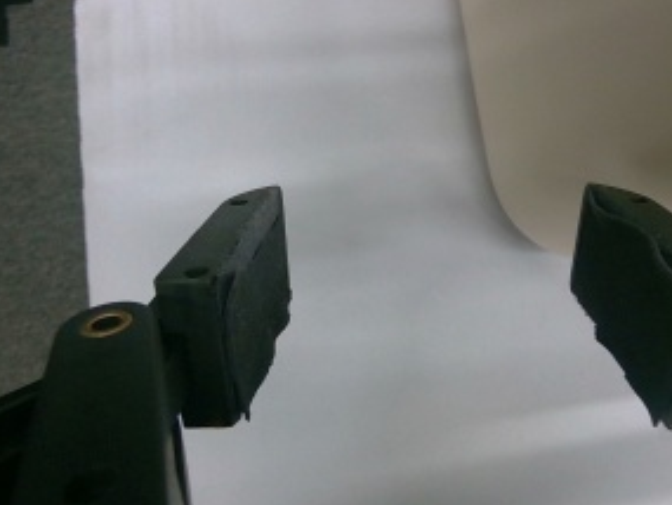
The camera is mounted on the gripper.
The range from the camera to the spot at pixel <328, 454> is 164 millimeters.
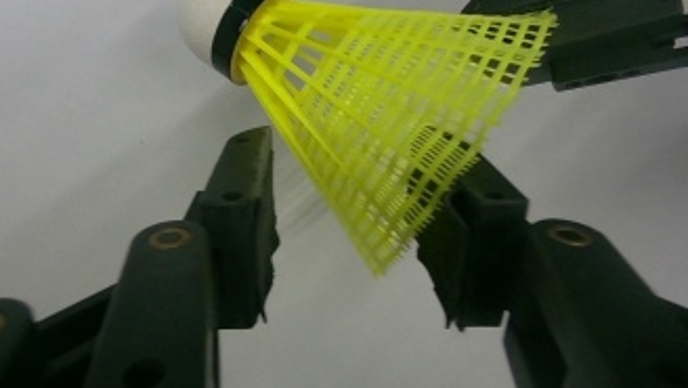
The range from the camera to the spot at pixel <483, 300> is 83 millimeters.
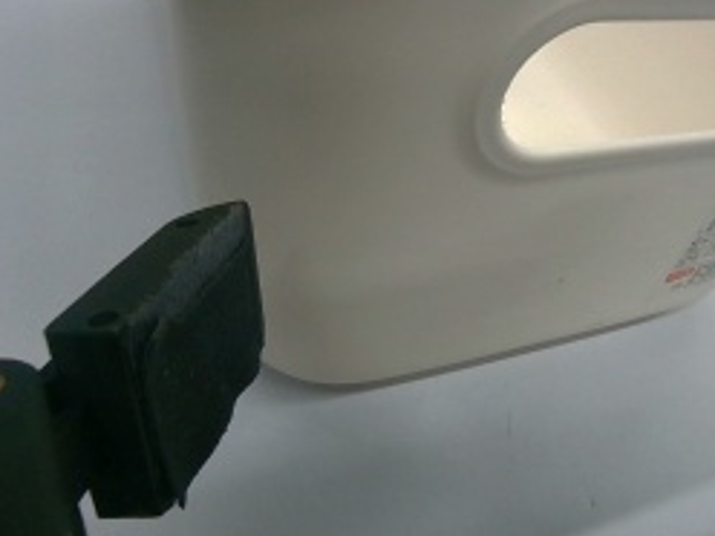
The range from the camera to the spot at pixel <191, 396> is 82 millimeters.
